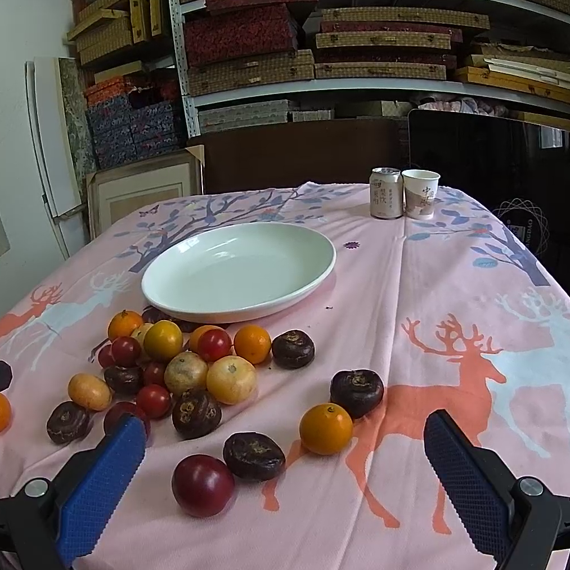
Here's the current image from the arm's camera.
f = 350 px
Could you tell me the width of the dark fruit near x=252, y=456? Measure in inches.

Roughly 1.6 in.

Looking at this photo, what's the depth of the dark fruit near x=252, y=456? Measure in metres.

It's 0.213 m away.

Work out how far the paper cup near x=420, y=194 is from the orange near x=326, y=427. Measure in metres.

About 0.504 m.

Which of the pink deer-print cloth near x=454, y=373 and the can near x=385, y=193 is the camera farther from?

Looks like the can.

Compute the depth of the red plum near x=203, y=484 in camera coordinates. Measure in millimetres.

188 mm or so.

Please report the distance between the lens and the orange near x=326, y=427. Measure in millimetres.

It's roughly 224 mm from the lens.

